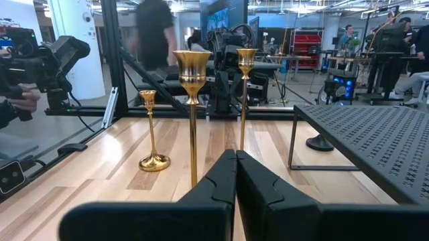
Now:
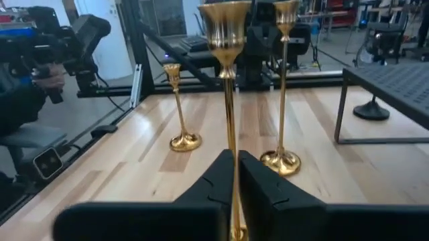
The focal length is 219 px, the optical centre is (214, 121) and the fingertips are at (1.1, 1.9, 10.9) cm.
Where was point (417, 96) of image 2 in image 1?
[348, 133]
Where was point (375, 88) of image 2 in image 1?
[316, 124]
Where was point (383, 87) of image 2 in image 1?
[322, 123]
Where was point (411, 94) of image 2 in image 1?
[344, 130]
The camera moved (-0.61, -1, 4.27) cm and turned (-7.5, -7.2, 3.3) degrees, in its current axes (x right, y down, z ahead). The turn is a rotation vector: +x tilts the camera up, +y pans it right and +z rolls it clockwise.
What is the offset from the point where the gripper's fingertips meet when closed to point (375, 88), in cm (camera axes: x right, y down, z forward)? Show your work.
Match in image 1: (316, 124)
Lens distortion: small, but the parallax is too slight for a reliable depth
Estimated depth ~ 26.4 cm
Right of the camera ~ 19.7 cm
Down from the camera ~ -4.1 cm
Offset = (right, down, depth) - fingertips = (19.7, -4.1, 26.4) - (1.1, 1.9, 10.9) = (18.6, -6.0, 15.5) cm
Would the fingertips close on that exact spot? no
